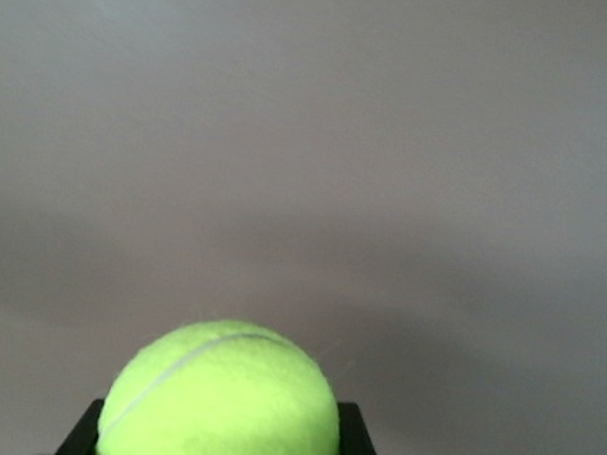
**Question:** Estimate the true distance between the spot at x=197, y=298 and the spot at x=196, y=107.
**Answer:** 11.2 centimetres.

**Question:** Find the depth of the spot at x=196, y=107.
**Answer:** 29.8 centimetres.

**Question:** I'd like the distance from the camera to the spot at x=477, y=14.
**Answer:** 29.3 centimetres.

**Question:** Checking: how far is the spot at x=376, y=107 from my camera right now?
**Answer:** 30.0 centimetres.

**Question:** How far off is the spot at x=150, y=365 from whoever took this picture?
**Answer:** 13.4 centimetres.

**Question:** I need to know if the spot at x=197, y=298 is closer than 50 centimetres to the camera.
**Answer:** Yes.

